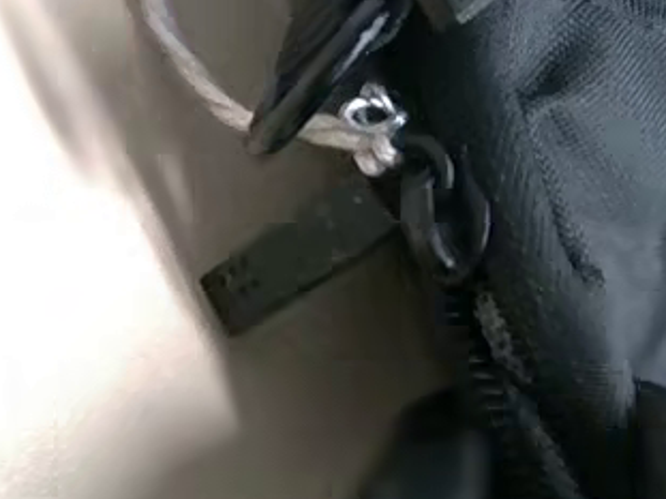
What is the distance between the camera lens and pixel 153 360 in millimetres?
88

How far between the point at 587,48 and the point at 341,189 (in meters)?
0.038

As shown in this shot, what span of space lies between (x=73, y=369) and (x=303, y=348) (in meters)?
0.028

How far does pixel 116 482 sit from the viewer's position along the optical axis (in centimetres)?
8.3

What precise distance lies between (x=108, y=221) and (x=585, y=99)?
56mm

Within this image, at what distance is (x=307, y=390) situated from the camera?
0.100m

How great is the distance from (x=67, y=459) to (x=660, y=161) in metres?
0.081

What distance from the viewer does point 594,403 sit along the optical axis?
0.078 m

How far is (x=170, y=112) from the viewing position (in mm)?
96

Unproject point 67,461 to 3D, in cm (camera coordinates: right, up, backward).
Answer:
(-2.4, -2.0, -8.1)

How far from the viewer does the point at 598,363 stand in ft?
0.261

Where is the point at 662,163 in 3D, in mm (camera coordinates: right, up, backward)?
(45, 12, -111)

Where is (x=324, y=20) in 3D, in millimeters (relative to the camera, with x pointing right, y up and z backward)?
(-1, 23, -87)

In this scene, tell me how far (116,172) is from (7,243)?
0.014 metres

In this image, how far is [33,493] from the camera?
0.078 metres

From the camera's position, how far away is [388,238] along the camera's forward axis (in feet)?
0.289

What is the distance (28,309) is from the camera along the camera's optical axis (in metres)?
0.082
